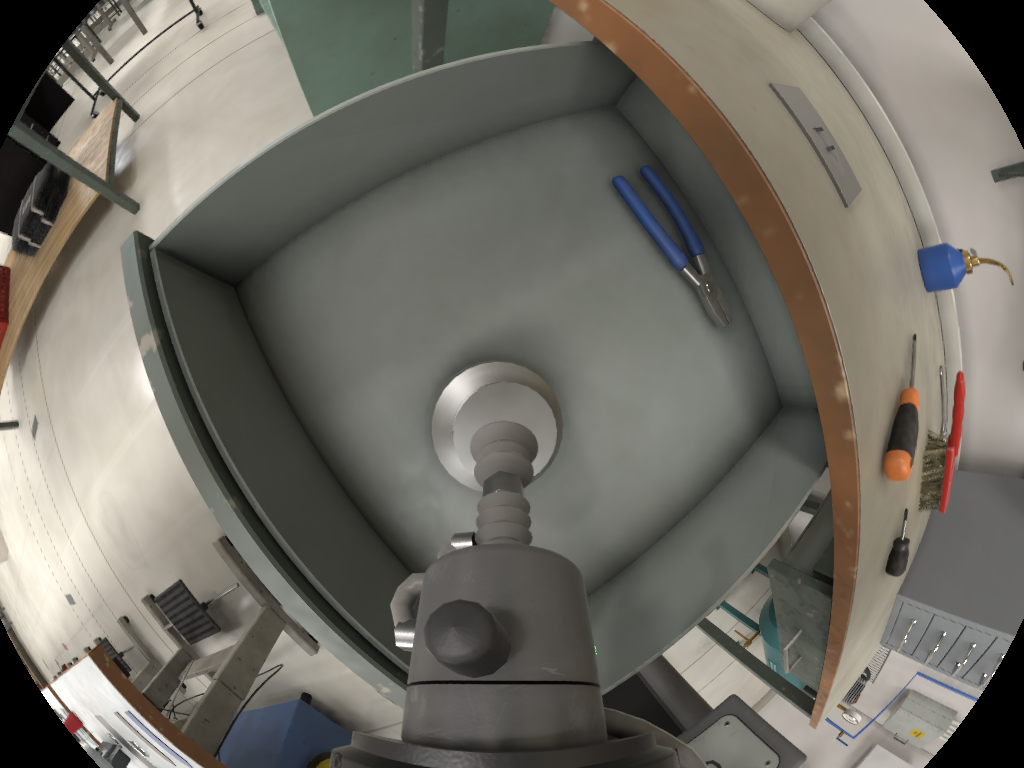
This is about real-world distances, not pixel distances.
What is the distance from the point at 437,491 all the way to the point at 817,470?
32.1 centimetres

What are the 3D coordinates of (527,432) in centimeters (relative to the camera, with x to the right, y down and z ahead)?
(0.5, 1.7, 11.8)

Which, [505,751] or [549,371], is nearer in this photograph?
[505,751]

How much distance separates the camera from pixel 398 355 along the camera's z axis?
0.231 meters

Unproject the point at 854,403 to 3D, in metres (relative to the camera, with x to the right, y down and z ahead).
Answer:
(0.232, 0.013, 0.146)

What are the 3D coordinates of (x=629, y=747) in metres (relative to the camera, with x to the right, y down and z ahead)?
(0.017, 0.052, 0.026)

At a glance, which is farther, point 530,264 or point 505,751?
point 530,264

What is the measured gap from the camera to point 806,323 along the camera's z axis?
0.513ft

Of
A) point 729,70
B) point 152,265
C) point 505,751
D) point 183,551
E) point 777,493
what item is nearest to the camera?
point 505,751

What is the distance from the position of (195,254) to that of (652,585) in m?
0.416

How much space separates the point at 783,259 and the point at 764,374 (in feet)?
0.663

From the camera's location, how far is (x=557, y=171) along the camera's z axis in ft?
0.835

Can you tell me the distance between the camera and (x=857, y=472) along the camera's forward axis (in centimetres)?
15.3

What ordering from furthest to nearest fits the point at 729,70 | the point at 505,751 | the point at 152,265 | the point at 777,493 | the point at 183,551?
1. the point at 183,551
2. the point at 777,493
3. the point at 729,70
4. the point at 152,265
5. the point at 505,751

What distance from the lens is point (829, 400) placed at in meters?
0.162

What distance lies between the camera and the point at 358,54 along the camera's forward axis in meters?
0.521

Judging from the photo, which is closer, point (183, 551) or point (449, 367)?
point (449, 367)

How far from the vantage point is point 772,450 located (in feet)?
0.882

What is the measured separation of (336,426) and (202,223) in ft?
0.552

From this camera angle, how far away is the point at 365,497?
8.87 inches

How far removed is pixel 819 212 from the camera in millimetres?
140

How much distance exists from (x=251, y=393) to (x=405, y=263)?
14.1cm

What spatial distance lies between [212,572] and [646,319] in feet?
4.937
